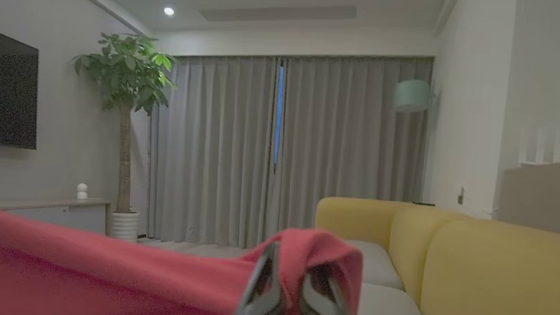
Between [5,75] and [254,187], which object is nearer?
[5,75]

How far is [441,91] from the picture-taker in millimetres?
2997

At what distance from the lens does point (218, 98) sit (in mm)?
3927

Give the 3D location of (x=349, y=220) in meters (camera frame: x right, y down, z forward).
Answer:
(0.538, 0.482, 2.639)

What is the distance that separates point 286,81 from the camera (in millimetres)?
3793

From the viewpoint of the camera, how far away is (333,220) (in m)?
2.684

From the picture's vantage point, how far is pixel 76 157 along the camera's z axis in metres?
3.009

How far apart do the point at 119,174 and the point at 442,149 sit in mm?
2877

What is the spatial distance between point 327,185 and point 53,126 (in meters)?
2.428

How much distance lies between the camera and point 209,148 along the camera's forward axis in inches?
153.12

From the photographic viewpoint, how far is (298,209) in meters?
3.611

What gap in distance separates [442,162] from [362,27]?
5.479 ft

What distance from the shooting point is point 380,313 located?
40.05 inches

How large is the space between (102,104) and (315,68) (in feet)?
6.771

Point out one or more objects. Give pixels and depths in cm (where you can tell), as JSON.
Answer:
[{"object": "potted plant", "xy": [125, 82], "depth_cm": 317.0}, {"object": "yellow sofa", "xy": [541, 308], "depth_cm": 50.2}, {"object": "garment", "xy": [10, 308]}]

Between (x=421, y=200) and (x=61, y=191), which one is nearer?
(x=61, y=191)

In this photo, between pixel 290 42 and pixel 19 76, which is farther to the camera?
pixel 290 42

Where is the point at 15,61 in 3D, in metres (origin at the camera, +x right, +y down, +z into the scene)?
(-1.751, -0.626, 2.449)
